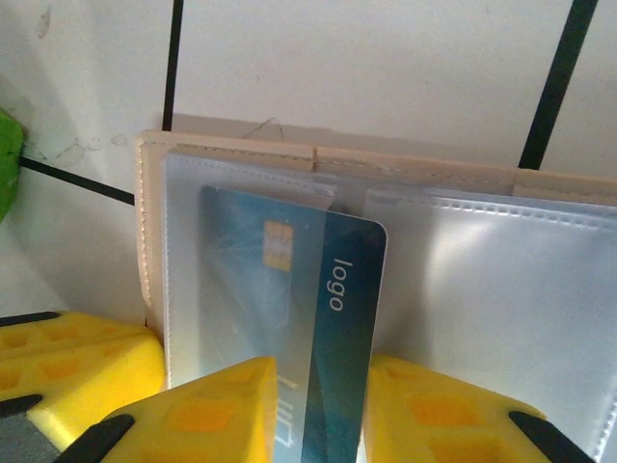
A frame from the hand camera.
the spot at pixel (528,373) z distance from camera: 3.1 in
depth of the open holder at (232,155): 4.0 in
spatial distance the open holder at (232,155) to the blue card at (290,290): 1.6 in
